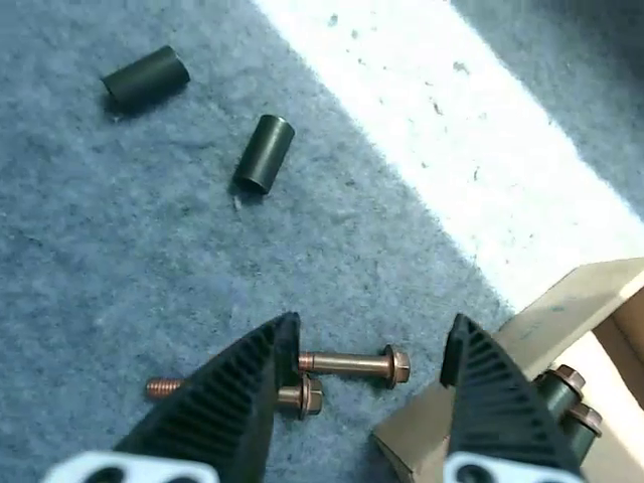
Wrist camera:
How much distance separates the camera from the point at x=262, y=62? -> I'd estimate 9.0 in.
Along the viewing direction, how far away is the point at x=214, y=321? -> 8.1 in.
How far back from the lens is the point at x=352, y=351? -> 8.6 in or so.
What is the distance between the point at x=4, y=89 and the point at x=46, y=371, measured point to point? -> Around 4.9 in, point to point.
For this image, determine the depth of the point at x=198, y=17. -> Its depth is about 8.9 in.
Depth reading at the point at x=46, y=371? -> Around 7.4 in.
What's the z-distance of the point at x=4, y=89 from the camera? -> Estimated at 7.8 in.
